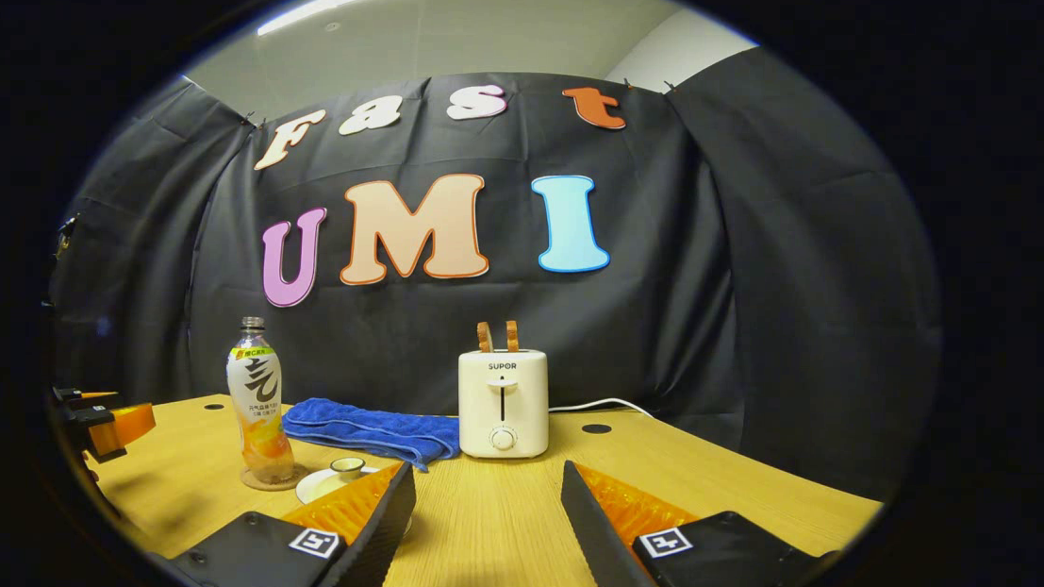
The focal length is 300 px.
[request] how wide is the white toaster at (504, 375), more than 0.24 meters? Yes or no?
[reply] No
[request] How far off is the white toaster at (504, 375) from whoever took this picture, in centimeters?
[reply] 41.6
